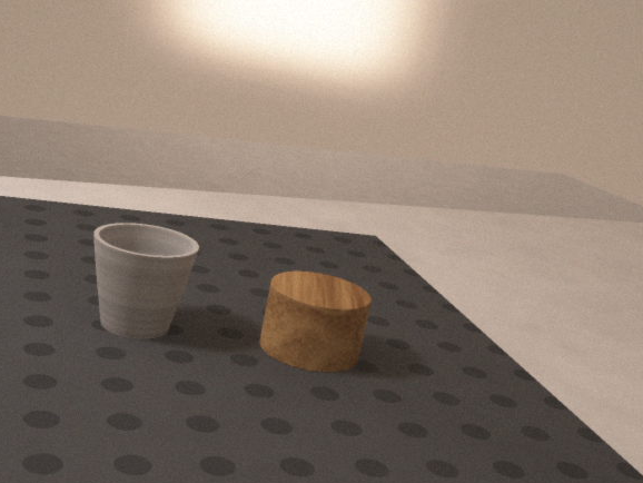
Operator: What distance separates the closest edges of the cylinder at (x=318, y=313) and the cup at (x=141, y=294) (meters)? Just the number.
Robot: 0.041
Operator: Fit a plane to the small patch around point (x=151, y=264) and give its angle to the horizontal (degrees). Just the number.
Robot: 81
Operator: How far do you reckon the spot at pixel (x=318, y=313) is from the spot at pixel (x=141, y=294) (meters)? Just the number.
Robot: 0.088
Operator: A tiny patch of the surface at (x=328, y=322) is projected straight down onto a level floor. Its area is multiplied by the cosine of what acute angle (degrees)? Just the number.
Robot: 90
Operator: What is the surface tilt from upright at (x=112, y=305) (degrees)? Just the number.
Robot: 11
